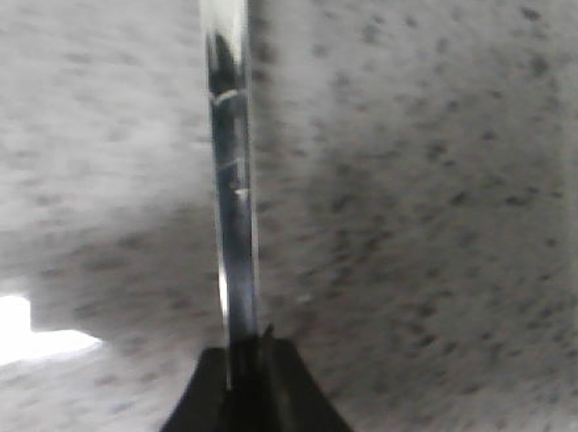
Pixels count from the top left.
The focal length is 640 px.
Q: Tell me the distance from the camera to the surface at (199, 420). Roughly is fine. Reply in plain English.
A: The distance between the lens and the surface at (199, 420) is 9 cm.
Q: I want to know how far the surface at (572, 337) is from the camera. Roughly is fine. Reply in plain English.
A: From the viewpoint of this photo, the surface at (572, 337) is 14 cm away.
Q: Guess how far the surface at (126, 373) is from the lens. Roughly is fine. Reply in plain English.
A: Looking through the camera, the surface at (126, 373) is about 13 cm away.
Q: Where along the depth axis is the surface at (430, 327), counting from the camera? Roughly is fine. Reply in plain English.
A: The camera sees the surface at (430, 327) at a depth of 13 cm.
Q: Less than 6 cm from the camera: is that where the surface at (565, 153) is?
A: no
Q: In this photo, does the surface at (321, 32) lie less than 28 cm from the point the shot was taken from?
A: yes
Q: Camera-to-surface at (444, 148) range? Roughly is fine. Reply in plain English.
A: In camera coordinates, the surface at (444, 148) has a depth of 13 cm.
